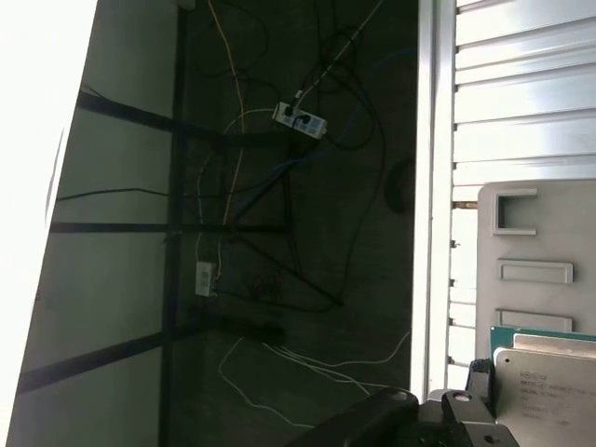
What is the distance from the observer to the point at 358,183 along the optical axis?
1127mm

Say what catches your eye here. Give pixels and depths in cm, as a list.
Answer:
- slatted table [521,84]: 29.6 cm
- grey fixture tray [559,234]: 28.0 cm
- cpu [549,386]: 12.7 cm

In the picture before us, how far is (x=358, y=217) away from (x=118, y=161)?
91.8cm

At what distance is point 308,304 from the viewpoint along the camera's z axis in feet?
3.89

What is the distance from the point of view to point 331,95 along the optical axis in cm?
116.8

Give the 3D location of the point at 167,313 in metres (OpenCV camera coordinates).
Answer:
(-0.496, 0.318, 1.416)

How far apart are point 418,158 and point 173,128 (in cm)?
129.3

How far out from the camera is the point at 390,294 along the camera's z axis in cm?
108.1

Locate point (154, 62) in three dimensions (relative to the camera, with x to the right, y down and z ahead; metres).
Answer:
(-0.572, -0.675, 1.473)

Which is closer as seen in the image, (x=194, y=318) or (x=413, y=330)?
(x=413, y=330)

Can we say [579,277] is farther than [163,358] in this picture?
No

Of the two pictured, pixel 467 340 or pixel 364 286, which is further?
pixel 364 286

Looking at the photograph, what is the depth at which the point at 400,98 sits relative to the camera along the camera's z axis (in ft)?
3.55

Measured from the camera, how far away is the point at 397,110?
1.09 m

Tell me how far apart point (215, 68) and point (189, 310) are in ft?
3.02

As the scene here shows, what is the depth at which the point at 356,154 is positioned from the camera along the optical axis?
1.13 meters

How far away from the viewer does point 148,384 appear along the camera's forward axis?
4.961 feet

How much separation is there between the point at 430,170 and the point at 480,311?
0.405ft
